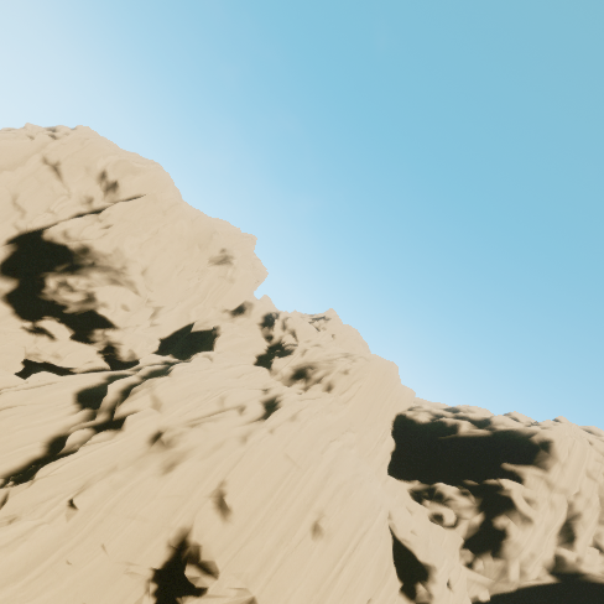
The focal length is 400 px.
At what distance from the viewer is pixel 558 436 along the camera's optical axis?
33.8 metres

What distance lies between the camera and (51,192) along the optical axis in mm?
34576

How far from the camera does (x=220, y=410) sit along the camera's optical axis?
2997cm

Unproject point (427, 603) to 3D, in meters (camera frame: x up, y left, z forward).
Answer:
(-21.60, -9.11, 28.33)

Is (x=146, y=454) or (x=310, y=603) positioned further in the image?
(x=146, y=454)

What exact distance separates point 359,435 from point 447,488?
339 inches

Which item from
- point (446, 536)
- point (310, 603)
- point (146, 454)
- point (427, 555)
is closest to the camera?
point (310, 603)

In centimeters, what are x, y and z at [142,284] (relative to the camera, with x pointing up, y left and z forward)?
(177, 1530, 3983)

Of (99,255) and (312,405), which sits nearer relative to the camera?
(312,405)

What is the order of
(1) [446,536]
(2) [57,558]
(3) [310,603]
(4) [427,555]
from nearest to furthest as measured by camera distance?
(2) [57,558]
(3) [310,603]
(4) [427,555]
(1) [446,536]

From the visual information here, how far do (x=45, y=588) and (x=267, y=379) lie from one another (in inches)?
815

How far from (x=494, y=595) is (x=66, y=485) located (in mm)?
33139

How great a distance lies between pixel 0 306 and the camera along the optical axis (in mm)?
38550

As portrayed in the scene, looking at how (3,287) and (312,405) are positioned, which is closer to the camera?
(312,405)

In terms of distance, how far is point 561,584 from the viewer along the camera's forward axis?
31355 mm

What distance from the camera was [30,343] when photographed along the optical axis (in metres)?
39.9

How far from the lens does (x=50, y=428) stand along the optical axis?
2762cm

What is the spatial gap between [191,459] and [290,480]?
6083 millimetres

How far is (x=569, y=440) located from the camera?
33706 mm

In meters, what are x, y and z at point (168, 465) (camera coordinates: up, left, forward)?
(-9.41, 7.52, 23.63)

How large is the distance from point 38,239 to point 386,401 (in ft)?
117

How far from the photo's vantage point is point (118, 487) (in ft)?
72.3

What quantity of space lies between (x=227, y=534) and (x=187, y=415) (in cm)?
865
